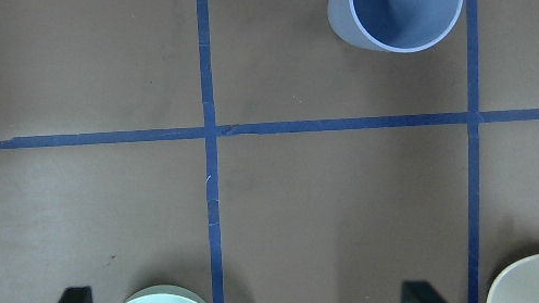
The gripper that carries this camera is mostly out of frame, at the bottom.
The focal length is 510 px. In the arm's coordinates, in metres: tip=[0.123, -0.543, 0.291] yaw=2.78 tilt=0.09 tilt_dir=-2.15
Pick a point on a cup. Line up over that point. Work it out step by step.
Cup: at (396, 3)
Spot straight below the gripper: (215, 171)
Error right in the picture ≈ 0.155 m
Error up in the picture ≈ 0.141 m
Picture right, in the arm's axes = (cos(yaw), sin(yaw)) = (cos(2.78), sin(2.78)) = (-0.935, 0.354)
Picture up, in the arm's axes = (-sin(yaw), cos(yaw)) = (-0.354, -0.935)
Move = error right × picture right + error up × picture up = 0.155 × (-0.935, 0.354) + 0.141 × (-0.354, -0.935) = (-0.195, -0.077) m
New position = tip + move = (0.123, -0.543) + (-0.195, -0.077) = (-0.072, -0.620) m
Distance to move = √((-0.195)² + (-0.077)²) = 0.210 m
Lined up to begin with (within 0.02 m)? 0.210 ≥ 0.02, so no
